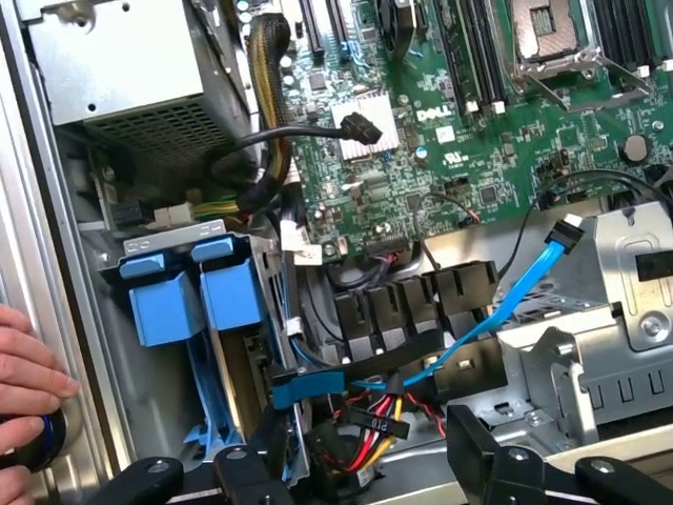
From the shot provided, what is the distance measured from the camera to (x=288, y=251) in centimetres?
25.8

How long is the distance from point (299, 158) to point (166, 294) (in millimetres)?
173

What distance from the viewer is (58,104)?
16.9 cm

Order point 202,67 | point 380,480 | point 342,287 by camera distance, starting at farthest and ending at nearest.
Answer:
1. point 342,287
2. point 380,480
3. point 202,67

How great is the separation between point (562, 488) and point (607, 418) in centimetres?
19.1

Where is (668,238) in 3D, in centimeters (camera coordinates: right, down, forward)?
(20.1, -1.2, 24.7)

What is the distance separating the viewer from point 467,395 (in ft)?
0.798

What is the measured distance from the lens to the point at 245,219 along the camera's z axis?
0.267 meters

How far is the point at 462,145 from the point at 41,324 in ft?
1.219

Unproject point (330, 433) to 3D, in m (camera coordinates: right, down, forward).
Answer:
(-0.002, 0.081, 0.190)

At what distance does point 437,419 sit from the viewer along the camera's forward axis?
0.227m

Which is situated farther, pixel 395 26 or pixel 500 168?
pixel 500 168

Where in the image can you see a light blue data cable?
[495, 315]

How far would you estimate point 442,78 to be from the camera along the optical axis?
324mm

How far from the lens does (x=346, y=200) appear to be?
32.2 cm

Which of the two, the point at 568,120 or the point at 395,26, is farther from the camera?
the point at 568,120

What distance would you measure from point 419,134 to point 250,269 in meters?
0.201

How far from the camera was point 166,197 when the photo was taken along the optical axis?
254 mm
